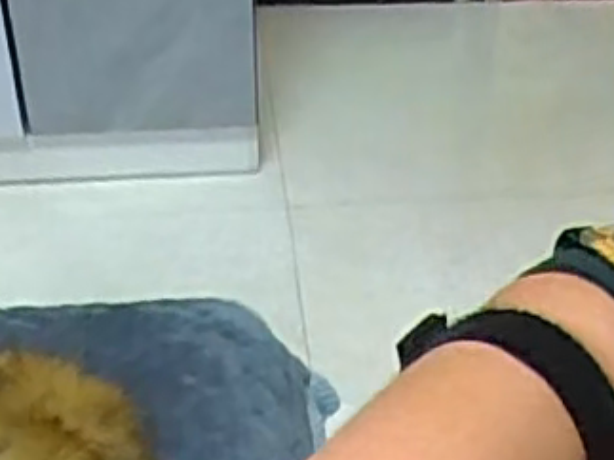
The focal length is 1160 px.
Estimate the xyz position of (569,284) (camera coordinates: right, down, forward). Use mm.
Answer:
(80, 17, 346)

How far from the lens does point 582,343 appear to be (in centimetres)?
32.9

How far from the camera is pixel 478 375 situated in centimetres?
31.0

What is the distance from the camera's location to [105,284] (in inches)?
79.30

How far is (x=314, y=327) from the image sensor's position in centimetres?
172.4

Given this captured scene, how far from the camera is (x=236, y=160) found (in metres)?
2.092

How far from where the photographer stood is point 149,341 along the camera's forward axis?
1040 millimetres

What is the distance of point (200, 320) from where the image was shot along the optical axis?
1050 millimetres

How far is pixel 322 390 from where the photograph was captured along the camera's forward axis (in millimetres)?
1059

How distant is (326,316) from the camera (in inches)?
68.46
